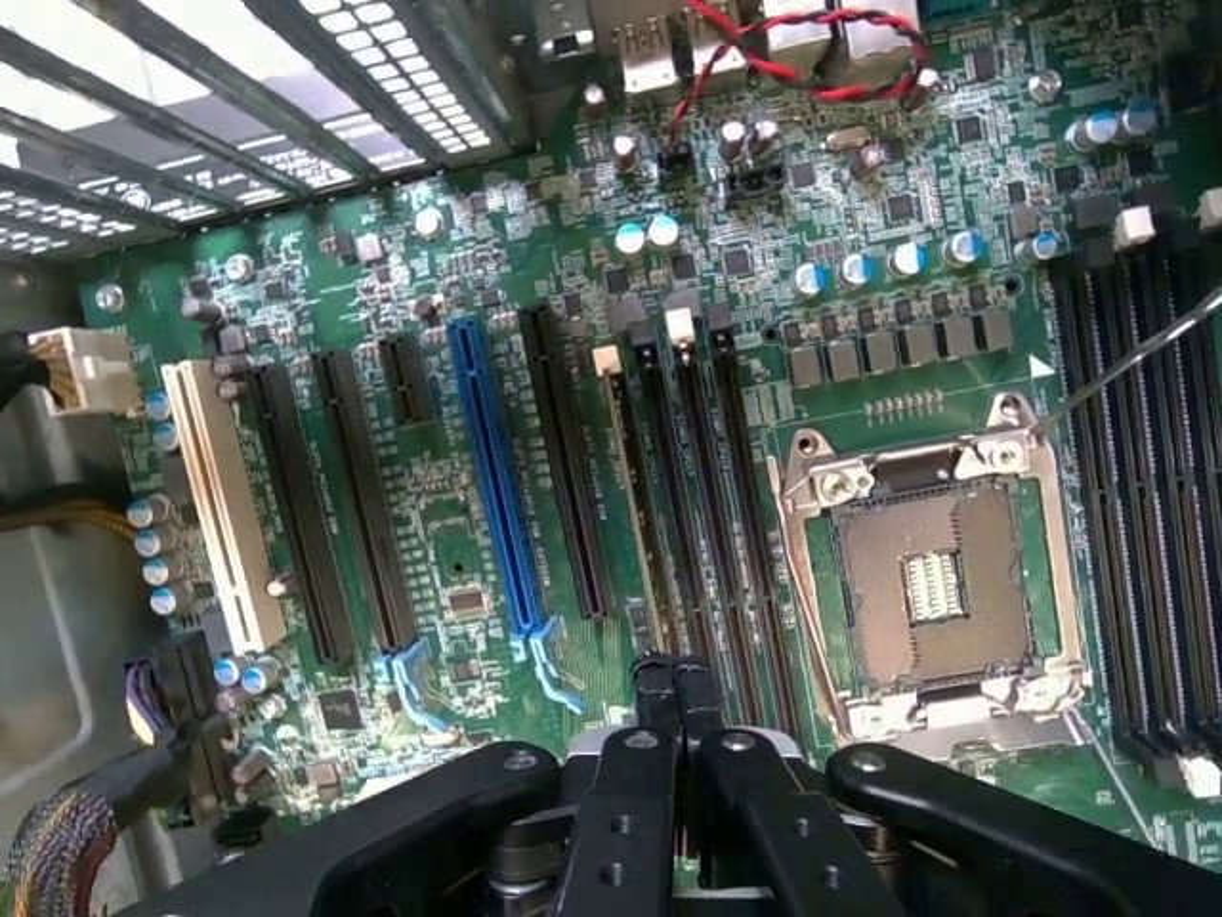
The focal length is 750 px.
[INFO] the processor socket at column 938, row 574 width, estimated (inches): 3.0
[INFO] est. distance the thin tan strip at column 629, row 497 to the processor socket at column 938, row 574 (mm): 91
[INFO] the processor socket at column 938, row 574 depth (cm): 21.4
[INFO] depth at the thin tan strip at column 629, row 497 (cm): 21.5
